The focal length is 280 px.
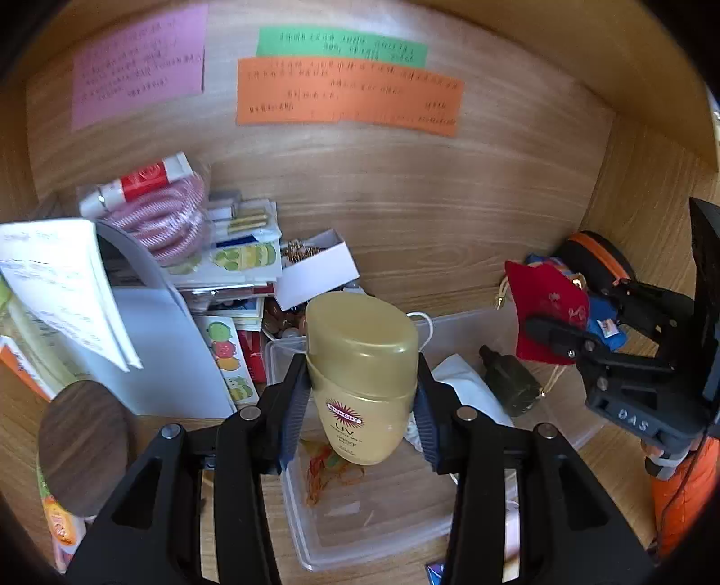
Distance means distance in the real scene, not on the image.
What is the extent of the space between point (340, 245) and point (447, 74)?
199 millimetres

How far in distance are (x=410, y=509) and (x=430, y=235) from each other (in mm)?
286

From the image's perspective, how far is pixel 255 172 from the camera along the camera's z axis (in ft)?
0.719

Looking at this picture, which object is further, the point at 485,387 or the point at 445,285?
the point at 445,285

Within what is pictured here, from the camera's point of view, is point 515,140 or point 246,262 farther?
point 515,140

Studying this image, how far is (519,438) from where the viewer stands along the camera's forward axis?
6.5cm

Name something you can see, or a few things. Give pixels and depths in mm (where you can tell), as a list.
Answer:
- clear plastic bin (315, 536)
- gold sunscreen bottle (362, 378): 100 mm

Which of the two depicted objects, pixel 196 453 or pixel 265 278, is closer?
pixel 196 453

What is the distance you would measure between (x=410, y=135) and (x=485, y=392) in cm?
24.5

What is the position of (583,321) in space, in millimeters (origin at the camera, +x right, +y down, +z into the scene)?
(134, 18, 125)

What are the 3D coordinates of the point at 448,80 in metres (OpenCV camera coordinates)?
(0.085, -0.202, 0.198)

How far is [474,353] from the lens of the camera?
28.9cm

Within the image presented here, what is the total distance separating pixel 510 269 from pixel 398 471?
0.179 metres

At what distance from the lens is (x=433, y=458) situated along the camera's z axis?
0.069m

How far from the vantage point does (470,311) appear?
0.243 metres

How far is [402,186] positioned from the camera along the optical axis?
0.879ft

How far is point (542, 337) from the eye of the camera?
146mm

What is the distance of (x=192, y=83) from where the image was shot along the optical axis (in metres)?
0.146
